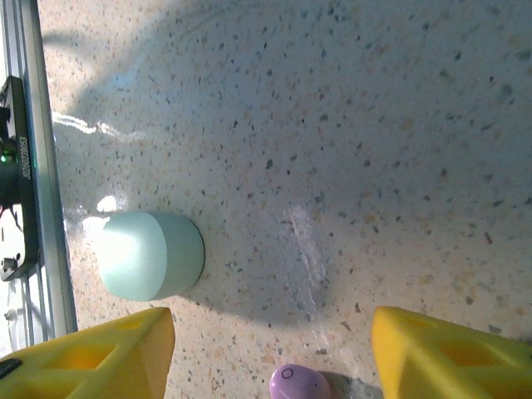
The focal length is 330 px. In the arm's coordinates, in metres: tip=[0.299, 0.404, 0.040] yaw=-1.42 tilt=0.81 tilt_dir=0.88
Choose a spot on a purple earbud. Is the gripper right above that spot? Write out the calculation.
Purple earbud: at (293, 381)
Spot straight below the gripper: (318, 306)
Offset right in the picture ≈ -0.005 m
Offset up in the picture ≈ -0.024 m
Picture right, in the arm's axes = (cos(yaw), sin(yaw)) = (cos(-1.42), sin(-1.42)) = (0.150, -0.989)
Picture up, in the arm's axes = (-sin(yaw), cos(yaw)) = (0.989, 0.150)
Move = offset right * picture right + offset up * picture up = -0.005 * (0.150, -0.989) + (-0.024) * (0.989, 0.150) = (-0.024, 0.001) m
Goal = tip + move = (0.299, 0.404) + (-0.024, 0.001) = (0.275, 0.405) m
Length of the move = sqrt((-0.024)^2 + 0.001^2) = 0.024 m
Lined up (within 0.02 m)? 0.024 >= 0.02, so no
